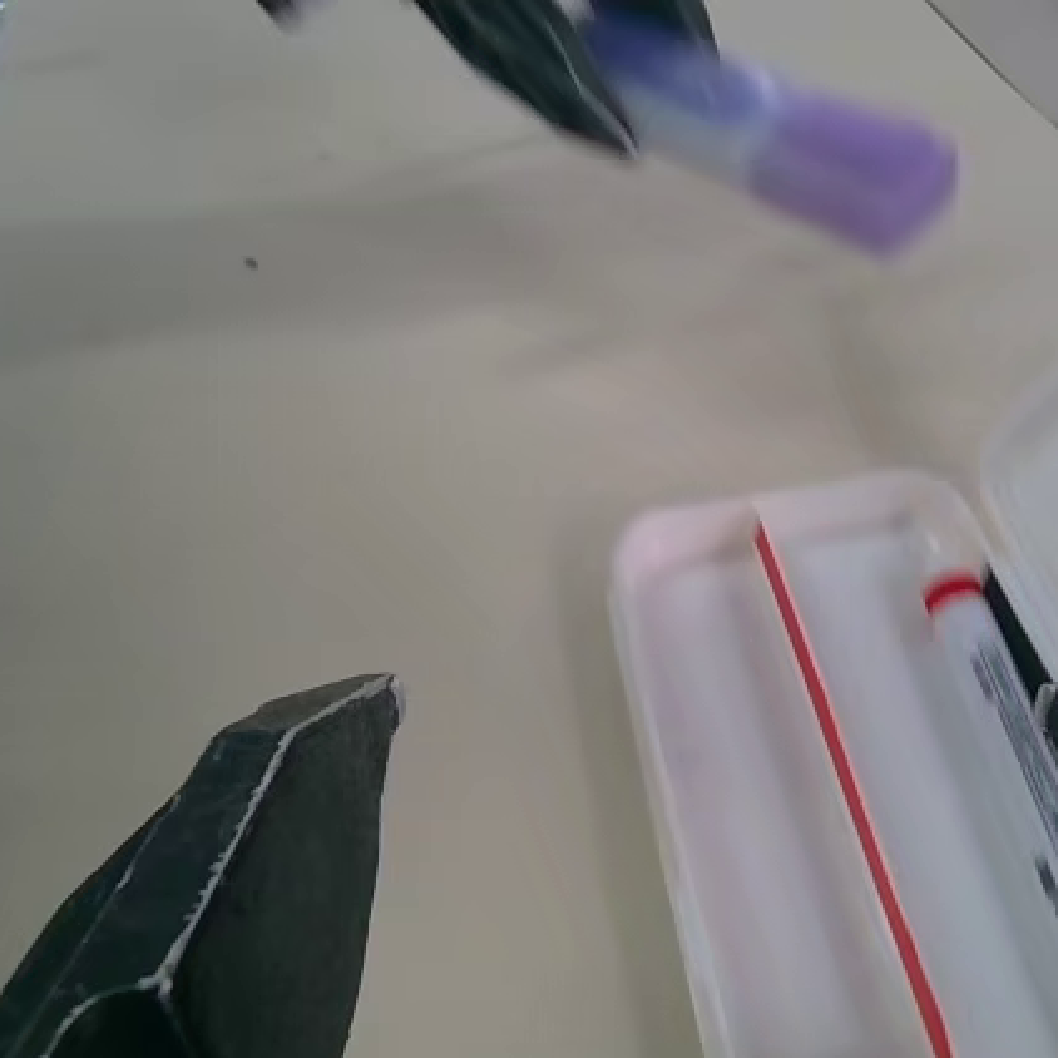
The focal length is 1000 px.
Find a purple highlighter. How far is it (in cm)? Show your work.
Pixel: (863, 174)
Edge pixels: (591, 50), (940, 208)
Size in pixels = √((940 - 591)² + (208 - 50)²) = 383 px
Real size ≈ 8.8 cm
Depth = focal length × real size / size in pixels = 1000 × 8.8 / 383 = 23.0 cm
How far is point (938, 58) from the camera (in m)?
0.392
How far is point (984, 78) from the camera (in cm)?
38.1
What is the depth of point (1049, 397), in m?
0.228
